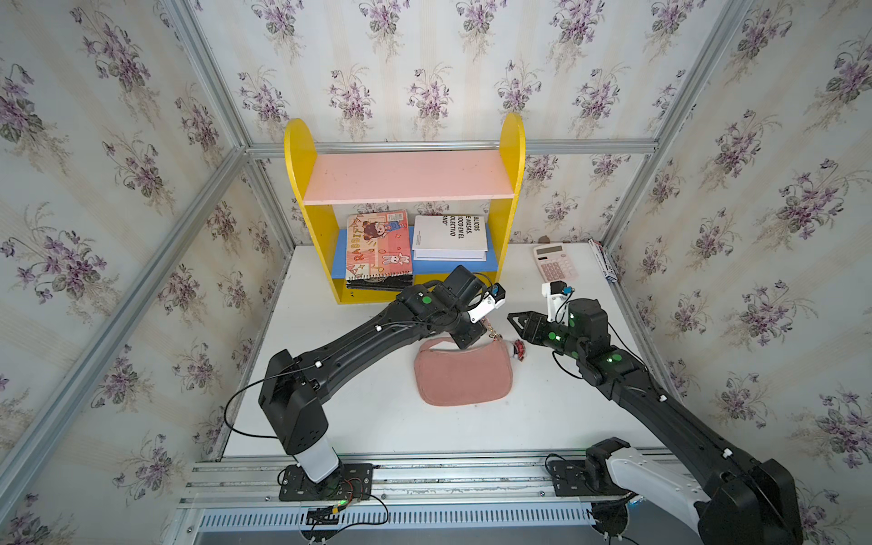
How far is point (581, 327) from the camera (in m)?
0.617
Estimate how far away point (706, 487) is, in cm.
43.3
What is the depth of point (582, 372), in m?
0.610
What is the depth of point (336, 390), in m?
0.459
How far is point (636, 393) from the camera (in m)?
0.527
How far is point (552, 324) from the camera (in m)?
0.708
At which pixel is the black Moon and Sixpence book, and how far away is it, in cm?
(367, 283), 108.2 cm
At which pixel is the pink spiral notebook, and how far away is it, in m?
(379, 245), 1.021 m
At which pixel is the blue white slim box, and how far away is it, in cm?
(602, 256), 120.0 cm
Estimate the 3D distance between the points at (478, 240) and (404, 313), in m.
0.522
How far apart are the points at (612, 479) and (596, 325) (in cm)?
30.6
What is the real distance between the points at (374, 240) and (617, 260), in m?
0.887
